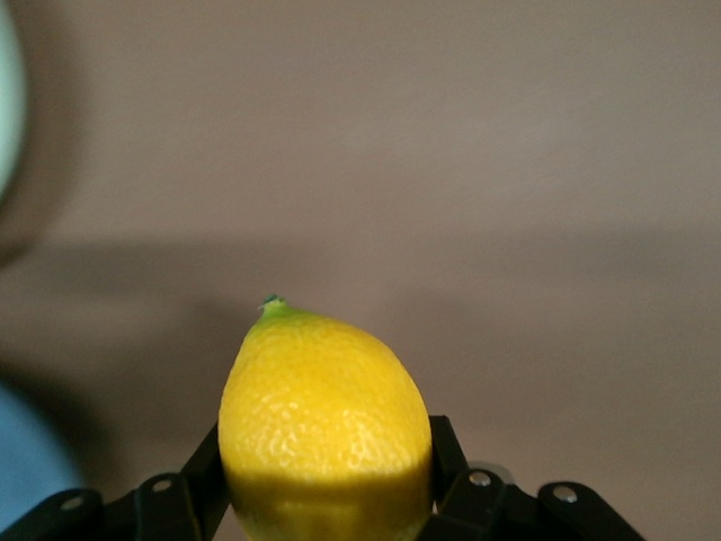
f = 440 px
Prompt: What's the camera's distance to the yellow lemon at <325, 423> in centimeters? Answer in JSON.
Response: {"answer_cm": 11.5}

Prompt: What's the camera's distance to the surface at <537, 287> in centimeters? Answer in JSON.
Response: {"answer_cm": 25.9}

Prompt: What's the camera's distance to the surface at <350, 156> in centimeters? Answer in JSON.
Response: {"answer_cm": 23.8}

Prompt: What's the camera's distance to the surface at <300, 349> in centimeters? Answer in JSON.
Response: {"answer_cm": 12.6}

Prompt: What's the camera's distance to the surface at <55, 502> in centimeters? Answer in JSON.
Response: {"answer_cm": 10.0}

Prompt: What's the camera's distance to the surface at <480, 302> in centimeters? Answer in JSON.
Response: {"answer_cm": 25.7}

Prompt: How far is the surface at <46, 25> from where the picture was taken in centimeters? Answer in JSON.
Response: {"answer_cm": 21.5}

